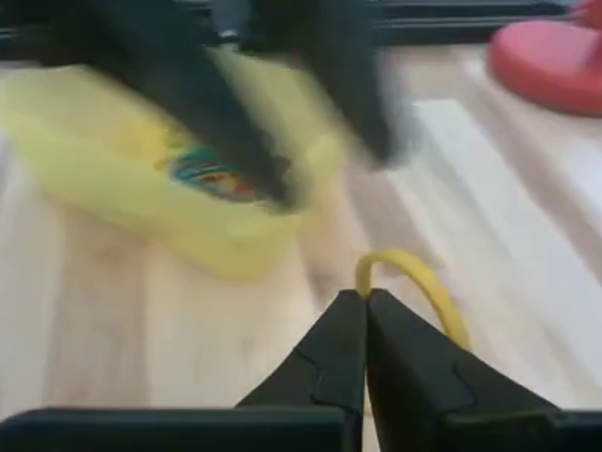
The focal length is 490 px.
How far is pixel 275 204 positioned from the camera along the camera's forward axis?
3.60 inches

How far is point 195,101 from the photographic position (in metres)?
0.087

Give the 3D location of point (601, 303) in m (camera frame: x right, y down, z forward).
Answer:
(0.176, 0.045, 0.282)

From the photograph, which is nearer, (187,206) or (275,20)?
(275,20)

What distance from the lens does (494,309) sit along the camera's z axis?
10.83 inches

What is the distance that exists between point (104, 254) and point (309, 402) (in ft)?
0.834

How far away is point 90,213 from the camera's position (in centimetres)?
30.9

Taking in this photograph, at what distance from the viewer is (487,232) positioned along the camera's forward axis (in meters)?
0.319

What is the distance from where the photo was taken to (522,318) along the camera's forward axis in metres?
0.271

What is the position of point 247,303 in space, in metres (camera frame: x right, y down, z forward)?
(-0.029, 0.042, 0.269)

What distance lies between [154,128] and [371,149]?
1.006 ft

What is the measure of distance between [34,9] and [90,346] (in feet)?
0.605

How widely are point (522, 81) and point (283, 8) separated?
1.303 ft

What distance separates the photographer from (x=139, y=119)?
377 mm

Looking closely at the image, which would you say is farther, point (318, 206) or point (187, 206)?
point (318, 206)

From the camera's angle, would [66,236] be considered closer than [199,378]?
No

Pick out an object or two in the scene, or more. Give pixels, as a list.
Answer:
- yellow band [414, 285]

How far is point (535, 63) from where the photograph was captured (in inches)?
17.42
